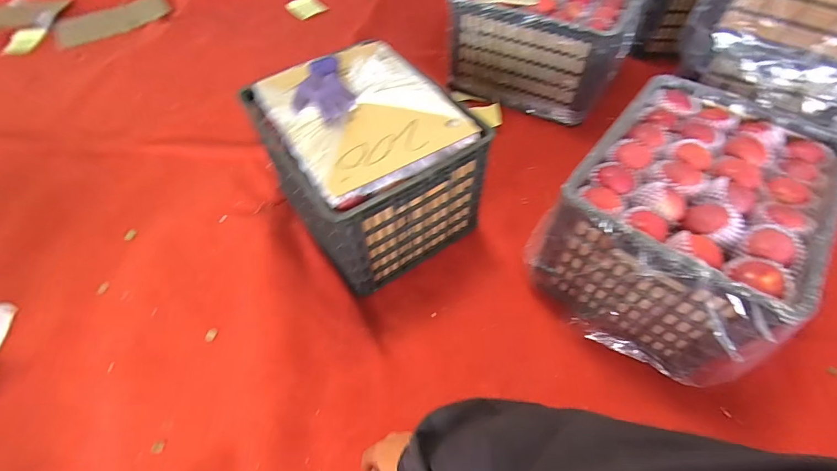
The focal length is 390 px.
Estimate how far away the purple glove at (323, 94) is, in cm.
84.3
